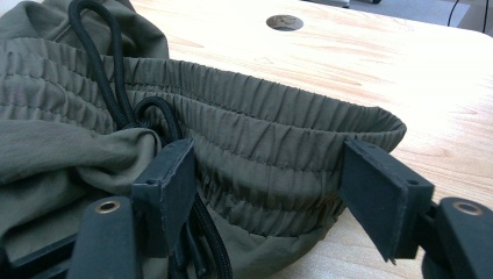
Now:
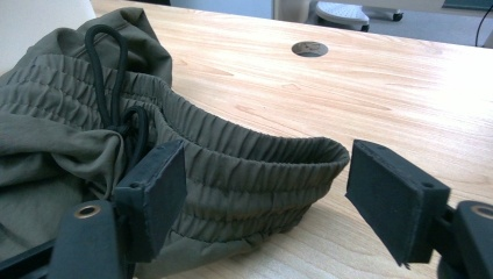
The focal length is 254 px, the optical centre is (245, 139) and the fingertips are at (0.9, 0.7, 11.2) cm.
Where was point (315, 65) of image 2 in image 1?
[290, 39]
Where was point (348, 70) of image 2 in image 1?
[322, 45]
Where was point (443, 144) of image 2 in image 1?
[408, 119]
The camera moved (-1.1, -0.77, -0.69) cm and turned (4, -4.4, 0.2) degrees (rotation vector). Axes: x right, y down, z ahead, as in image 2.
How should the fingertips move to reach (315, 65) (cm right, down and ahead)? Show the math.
Same point in image 1: (290, 39)
Lens distortion: small
With the camera's turn undone = (290, 39) rotated by (-4, 4.4, -0.2) degrees = (309, 57)
Disparity in y = 57 − 65 = -8 px, too small to triangulate
Depth ≈ 31.7 cm
Right of the camera = (x − centre x) × depth / focal length = (315 − 245) × 31.7 / 254 = 8.7 cm
Down from the camera = (y − centre y) × depth / focal length = (65 − 139) × 31.7 / 254 = -9.2 cm
From the fingertips = (right, down, depth) − fingertips = (8.7, -9.2, 31.7) − (0.9, 0.7, 11.2) = (7.8, -9.9, 20.5) cm
If I closed now, would that point be between the fingertips? no
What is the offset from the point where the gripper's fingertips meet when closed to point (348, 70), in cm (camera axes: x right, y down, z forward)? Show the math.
Same point in image 1: (322, 45)
Lens distortion: small
With the camera's turn undone = (322, 45) rotated by (-4, 4.4, -0.2) degrees = (341, 62)
Disparity in y = 62 − 70 = -8 px, too small to triangulate
Depth ≈ 30.5 cm
Right of the camera = (x − centre x) × depth / focal length = (348 − 245) × 30.5 / 254 = 12.4 cm
Down from the camera = (y − centre y) × depth / focal length = (70 − 139) × 30.5 / 254 = -8.3 cm
From the fingertips = (right, down, depth) − fingertips = (12.4, -8.3, 30.5) − (0.9, 0.7, 11.2) = (11.5, -9.0, 19.3) cm
If I closed now, would that point be between the fingertips? no
